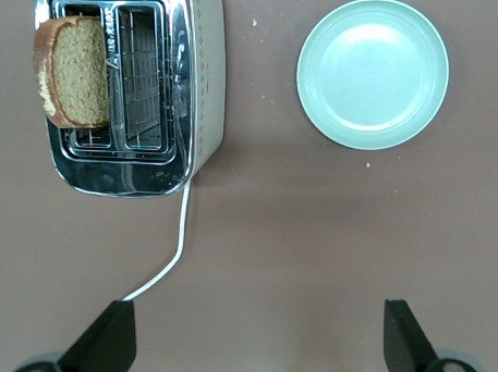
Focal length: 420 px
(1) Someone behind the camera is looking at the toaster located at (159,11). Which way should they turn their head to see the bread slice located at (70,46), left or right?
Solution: Left
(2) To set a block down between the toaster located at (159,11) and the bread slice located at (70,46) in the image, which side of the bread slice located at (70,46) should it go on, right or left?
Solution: Right
